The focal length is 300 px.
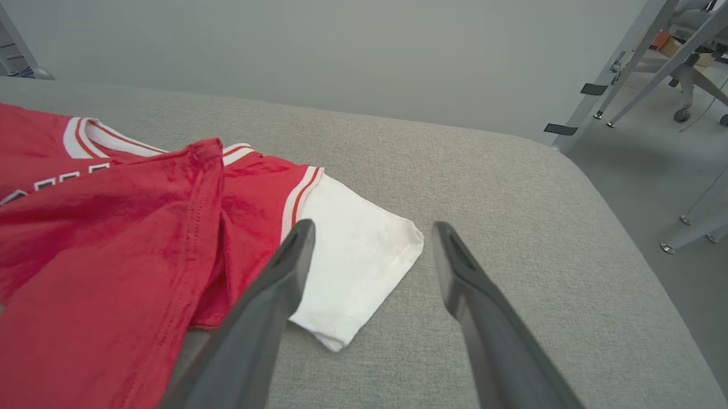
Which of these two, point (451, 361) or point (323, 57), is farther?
point (323, 57)

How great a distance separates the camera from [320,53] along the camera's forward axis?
543mm

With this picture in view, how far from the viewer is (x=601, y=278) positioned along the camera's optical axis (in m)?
0.268

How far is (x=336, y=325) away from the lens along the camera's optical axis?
198 mm

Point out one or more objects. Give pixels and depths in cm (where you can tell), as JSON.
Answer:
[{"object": "plain pale wall", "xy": [279, 41], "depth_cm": 53.2}, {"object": "wheeled chair", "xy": [706, 84]}]

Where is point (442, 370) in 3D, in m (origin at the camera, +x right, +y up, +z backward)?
(0.052, -0.111, -0.195)

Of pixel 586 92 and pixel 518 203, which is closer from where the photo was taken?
pixel 518 203

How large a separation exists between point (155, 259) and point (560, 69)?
661 mm

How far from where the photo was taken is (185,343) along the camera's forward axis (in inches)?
7.02

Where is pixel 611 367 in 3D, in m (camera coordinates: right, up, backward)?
(0.185, -0.122, -0.212)

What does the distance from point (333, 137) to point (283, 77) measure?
310 mm

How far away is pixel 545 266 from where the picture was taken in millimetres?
264

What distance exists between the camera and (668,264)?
2.730 feet

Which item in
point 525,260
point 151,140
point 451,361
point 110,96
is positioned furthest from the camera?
point 110,96

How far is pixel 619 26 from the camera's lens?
464 mm

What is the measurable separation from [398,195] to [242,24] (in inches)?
18.17

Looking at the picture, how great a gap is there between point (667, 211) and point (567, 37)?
0.947m

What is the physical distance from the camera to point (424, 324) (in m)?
0.212
